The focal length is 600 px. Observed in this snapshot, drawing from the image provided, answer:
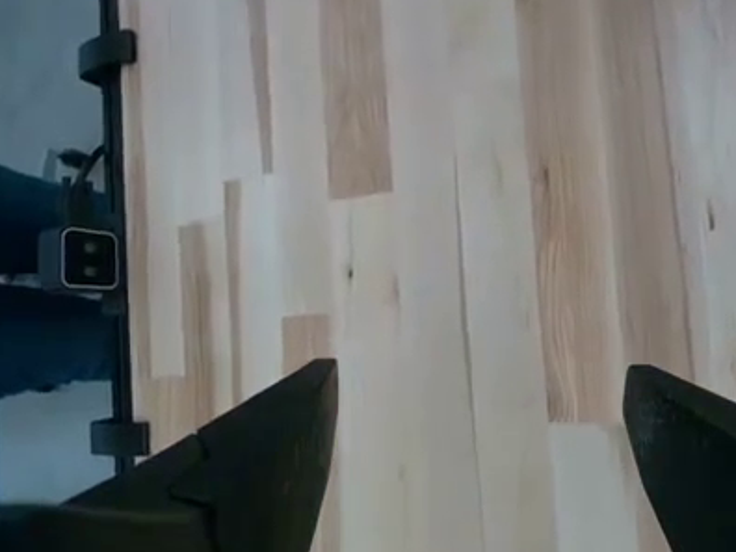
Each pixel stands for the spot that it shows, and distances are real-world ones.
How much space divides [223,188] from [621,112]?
0.276 meters

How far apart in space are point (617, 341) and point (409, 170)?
0.534 ft

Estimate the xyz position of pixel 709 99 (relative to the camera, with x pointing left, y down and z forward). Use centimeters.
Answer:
(-18.0, -9.3, 30.1)

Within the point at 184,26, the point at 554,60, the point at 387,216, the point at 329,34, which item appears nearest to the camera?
the point at 554,60

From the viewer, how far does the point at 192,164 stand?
18.30 inches

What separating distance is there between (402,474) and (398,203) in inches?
6.68

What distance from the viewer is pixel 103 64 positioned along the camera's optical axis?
0.504m

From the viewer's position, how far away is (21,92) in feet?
6.245

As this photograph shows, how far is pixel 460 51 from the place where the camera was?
0.369 m

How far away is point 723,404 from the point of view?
82 mm

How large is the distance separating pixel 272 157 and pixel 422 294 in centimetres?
15.0

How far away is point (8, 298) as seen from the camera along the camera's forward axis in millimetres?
892

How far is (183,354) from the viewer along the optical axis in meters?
0.459

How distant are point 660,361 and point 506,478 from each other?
0.110 metres

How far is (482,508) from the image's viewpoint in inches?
13.67

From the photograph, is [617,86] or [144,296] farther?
[144,296]

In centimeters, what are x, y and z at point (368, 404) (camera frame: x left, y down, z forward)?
(-0.2, 8.2, 38.6)

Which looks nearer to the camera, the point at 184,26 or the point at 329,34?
the point at 329,34

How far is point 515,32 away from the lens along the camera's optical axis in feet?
1.158

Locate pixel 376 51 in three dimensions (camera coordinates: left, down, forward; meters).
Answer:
(-0.006, -0.147, 0.397)

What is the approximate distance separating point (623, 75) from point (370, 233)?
0.579 feet

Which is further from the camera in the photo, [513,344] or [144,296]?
[144,296]

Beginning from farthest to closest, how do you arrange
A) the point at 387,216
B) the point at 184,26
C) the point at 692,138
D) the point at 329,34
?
the point at 184,26
the point at 329,34
the point at 387,216
the point at 692,138
